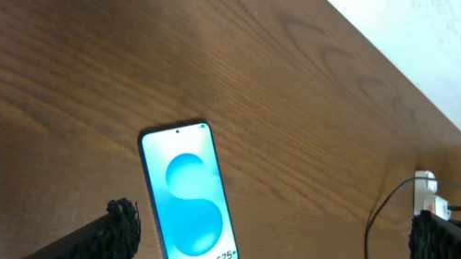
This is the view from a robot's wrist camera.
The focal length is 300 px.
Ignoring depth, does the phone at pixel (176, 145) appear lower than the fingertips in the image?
no
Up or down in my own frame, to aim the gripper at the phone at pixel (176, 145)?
down
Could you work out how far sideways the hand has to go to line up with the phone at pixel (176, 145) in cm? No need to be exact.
10 cm to the left
